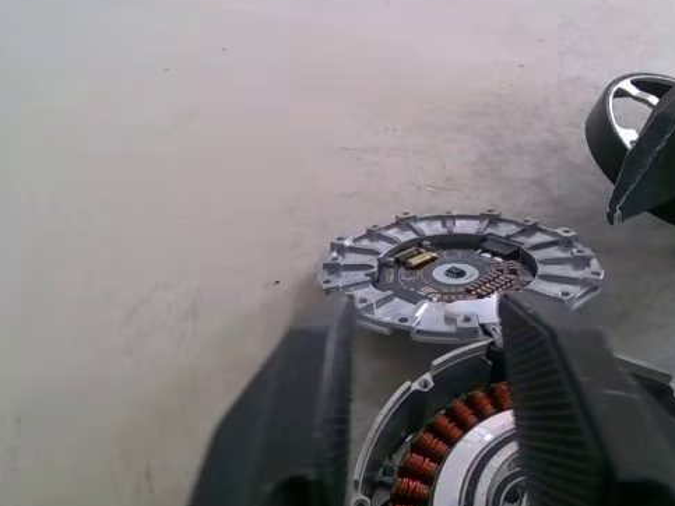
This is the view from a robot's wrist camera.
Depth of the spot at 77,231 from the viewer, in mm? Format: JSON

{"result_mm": 220}

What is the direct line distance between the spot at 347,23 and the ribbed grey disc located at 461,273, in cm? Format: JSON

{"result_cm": 29.2}

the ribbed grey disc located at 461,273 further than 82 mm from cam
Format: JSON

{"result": true}

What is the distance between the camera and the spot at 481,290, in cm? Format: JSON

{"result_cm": 16.7}

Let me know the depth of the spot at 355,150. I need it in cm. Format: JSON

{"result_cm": 26.1}

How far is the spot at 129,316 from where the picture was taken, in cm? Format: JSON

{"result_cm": 18.2}

